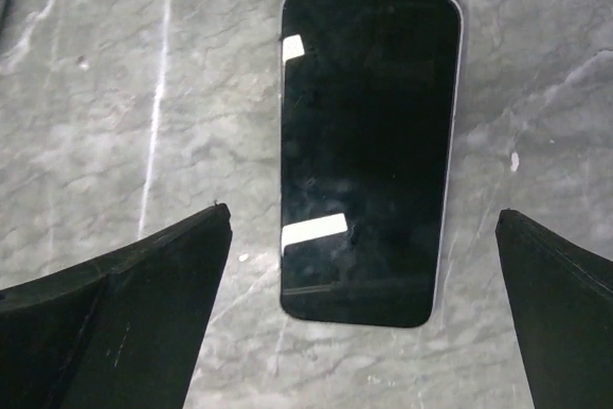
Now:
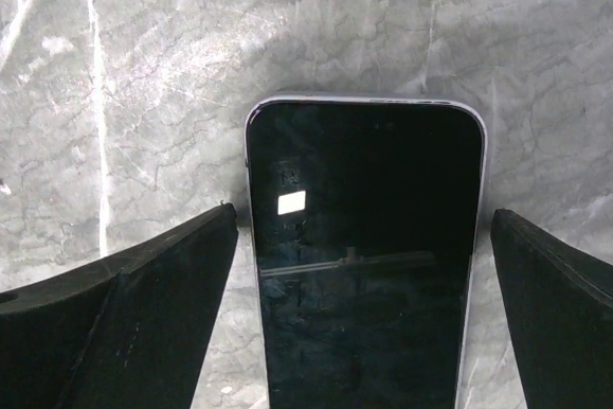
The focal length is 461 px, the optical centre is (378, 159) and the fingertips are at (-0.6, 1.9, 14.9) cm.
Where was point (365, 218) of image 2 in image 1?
[368, 88]
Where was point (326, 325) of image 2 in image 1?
[333, 185]
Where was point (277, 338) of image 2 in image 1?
[293, 197]
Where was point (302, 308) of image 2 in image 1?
[314, 168]
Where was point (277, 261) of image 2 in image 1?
[297, 122]
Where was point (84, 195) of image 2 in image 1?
[146, 71]
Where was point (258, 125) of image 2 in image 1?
[291, 7]
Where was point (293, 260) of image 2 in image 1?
[310, 122]
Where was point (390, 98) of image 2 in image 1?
out of view
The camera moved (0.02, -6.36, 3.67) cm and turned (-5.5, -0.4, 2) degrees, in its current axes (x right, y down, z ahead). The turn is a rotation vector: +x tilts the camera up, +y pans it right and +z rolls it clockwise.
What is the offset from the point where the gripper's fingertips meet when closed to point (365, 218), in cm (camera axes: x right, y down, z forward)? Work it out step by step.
Match in image 1: (368, 88)
Lens distortion: small
Corrected for the turn = (368, 88) rotated by (5.5, 0.4, -2) degrees = (368, 42)
Shift in y = 42 - 218 = -176 px
Pixels from centre = 42 - 159 = -117 px
Depth = (focal length * move down - pixels from centre * move ahead) / shift = (461 * (-6.36) - (-117) * 3.67) / (-176) = (-2931.96 - (-429.39)) / (-176) = -2502.57 / (-176) = 14.2 cm
Right of the camera = (x - centre x) * depth / focal length = (365 - 378) * 14.2 / 461 = -0.4 cm
Down from the camera = (y - centre y) * depth / focal length = (218 - 159) * 14.2 / 461 = 1.8 cm
From the fingertips = (right, down, depth) - fingertips = (-0.4, 1.8, 14.2) - (-0.6, 1.9, 14.9) = (0.2, -0.1, -0.7) cm
Would closing now pinch that exact spot? yes
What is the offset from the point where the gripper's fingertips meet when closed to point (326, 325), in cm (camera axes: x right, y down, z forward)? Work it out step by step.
Match in image 1: (333, 185)
Lens distortion: small
Corrected for the turn = (333, 185) rotated by (5.5, 0.4, -2) degrees = (336, 142)
Shift in y = 142 - 325 = -183 px
Pixels from centre = 142 - 159 = -17 px
Depth = (focal length * move down - pixels from centre * move ahead) / shift = (461 * (-6.36) - (-17) * 3.67) / (-183) = (-2931.96 - (-62.39)) / (-183) = -2869.57 / (-183) = 15.7 cm
Right of the camera = (x - centre x) * depth / focal length = (326 - 378) * 15.7 / 461 = -1.8 cm
Down from the camera = (y - centre y) * depth / focal length = (325 - 159) * 15.7 / 461 = 5.7 cm
From the fingertips = (right, down, depth) - fingertips = (-1.8, 5.7, 15.7) - (-0.6, 1.9, 14.9) = (-1.2, 3.8, 0.8) cm
Would closing now pinch that exact spot? no
